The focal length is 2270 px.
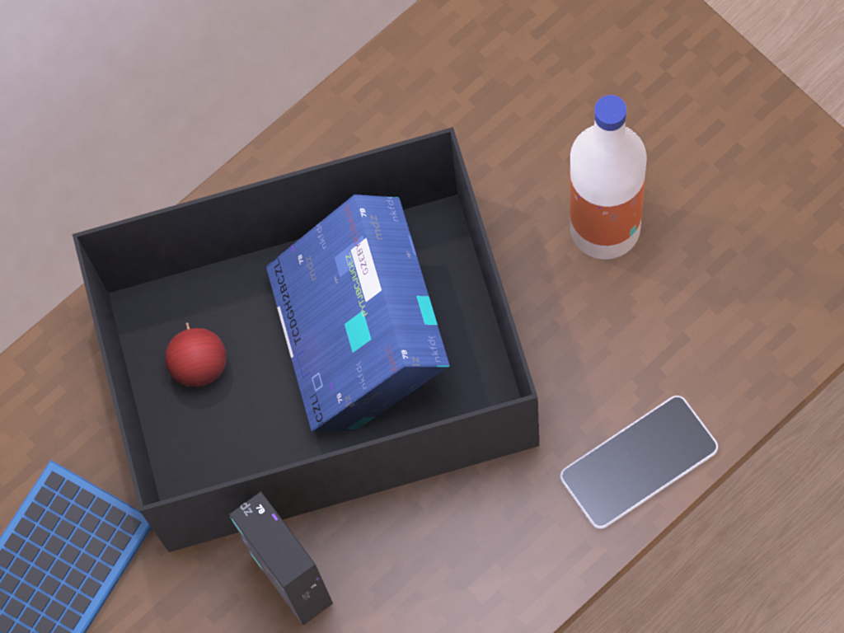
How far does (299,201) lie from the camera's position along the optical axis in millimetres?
2360

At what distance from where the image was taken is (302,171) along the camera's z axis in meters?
2.297

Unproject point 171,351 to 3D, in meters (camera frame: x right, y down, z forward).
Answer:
(-0.261, 0.036, 2.361)

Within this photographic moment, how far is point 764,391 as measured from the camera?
7.770ft

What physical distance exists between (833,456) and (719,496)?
0.165 meters

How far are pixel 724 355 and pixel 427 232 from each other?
13.58 inches

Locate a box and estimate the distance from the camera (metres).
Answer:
(356, 314), 2.286 metres

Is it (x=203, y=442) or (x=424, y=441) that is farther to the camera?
(x=203, y=442)

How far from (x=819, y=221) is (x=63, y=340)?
819mm

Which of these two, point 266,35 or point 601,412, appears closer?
point 601,412

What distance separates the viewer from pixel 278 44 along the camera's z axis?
3.074m

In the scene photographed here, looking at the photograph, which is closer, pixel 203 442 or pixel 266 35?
pixel 203 442

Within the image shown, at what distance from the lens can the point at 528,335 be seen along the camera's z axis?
2404mm

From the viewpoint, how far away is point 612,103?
2158 mm

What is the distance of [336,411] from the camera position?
2.308 meters

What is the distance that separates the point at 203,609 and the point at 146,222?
15.77 inches

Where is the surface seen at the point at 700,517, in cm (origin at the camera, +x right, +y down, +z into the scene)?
(37.8, 27.2, 307.2)

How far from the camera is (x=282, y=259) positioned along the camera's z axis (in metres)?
2.381
